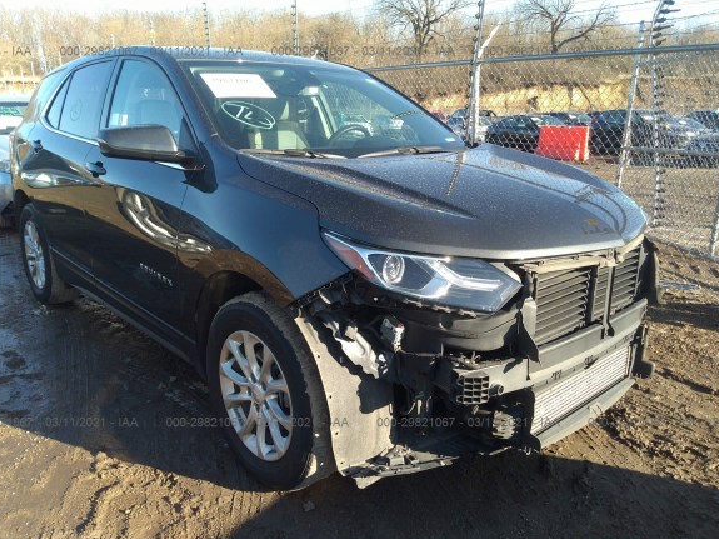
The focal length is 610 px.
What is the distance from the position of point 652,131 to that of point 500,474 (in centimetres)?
584

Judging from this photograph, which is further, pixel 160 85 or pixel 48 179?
pixel 48 179

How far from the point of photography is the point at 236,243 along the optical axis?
256 cm

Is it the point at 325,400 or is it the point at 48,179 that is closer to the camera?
the point at 325,400

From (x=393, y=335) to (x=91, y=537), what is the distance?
1518 millimetres

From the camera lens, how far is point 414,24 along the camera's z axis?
38.9 ft

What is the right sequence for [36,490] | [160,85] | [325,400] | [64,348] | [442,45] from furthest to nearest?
1. [442,45]
2. [64,348]
3. [160,85]
4. [36,490]
5. [325,400]

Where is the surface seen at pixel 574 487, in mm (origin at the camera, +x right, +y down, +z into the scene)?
(978, 989, 2760)

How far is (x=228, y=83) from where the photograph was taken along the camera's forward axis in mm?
3241

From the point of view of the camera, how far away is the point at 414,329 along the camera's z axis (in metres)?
2.14

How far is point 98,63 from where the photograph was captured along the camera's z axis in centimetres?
408

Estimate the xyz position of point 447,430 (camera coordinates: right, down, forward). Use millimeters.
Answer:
(342, 629, 2375)

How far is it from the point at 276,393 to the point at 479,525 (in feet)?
3.29

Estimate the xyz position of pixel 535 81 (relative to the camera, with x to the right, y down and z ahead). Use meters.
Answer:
(2.30, -2.45, 7.93)

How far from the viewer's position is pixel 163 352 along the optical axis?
165 inches

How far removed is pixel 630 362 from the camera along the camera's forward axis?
116 inches

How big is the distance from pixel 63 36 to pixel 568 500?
2761 centimetres

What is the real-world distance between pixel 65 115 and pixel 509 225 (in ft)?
11.5

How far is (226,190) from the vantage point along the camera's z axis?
8.80ft

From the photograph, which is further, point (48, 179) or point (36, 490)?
point (48, 179)

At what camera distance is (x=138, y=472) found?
2.91 metres

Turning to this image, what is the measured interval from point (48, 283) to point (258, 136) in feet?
9.11

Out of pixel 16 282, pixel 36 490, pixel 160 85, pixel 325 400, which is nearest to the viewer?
pixel 325 400
